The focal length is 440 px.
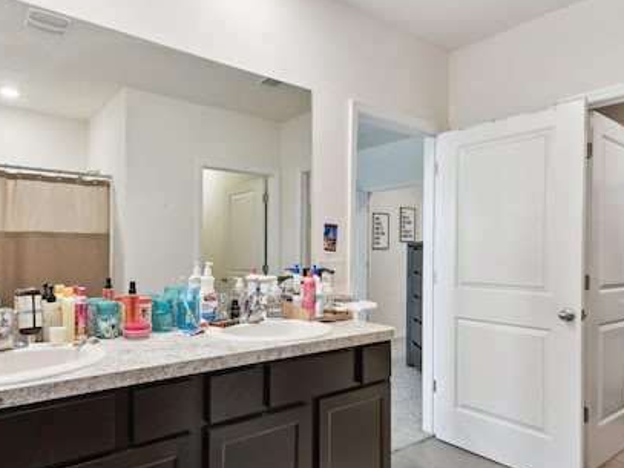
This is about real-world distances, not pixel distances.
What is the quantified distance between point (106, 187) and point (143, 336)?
0.62m

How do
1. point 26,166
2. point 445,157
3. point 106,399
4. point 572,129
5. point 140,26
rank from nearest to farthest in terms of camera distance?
point 106,399
point 26,166
point 140,26
point 572,129
point 445,157

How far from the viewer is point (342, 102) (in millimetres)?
2605

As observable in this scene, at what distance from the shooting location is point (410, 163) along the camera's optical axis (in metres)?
4.88

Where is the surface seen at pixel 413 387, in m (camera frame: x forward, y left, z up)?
(4.17, -0.91, -1.43)

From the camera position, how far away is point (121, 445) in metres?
1.12

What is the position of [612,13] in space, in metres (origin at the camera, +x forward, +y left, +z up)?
(2.74, -1.61, 1.19)

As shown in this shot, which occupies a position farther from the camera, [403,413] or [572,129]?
[403,413]

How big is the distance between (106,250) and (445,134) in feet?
7.61

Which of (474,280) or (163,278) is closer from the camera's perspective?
(163,278)

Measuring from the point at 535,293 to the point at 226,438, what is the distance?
201cm

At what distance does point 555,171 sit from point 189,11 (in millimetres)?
2061

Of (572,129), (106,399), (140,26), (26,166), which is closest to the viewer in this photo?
(106,399)

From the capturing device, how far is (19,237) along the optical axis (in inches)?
56.6

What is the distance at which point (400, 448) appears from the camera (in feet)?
9.34

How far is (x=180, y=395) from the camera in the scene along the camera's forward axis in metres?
1.25

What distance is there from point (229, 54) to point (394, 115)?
1.24 m

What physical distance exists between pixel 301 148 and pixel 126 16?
103 cm

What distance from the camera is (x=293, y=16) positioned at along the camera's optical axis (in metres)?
2.38

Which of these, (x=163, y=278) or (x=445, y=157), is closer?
(x=163, y=278)

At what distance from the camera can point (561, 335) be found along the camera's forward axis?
8.30ft

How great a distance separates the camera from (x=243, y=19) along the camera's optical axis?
214cm

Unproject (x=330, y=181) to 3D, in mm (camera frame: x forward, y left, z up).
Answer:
(2507, -85, 285)
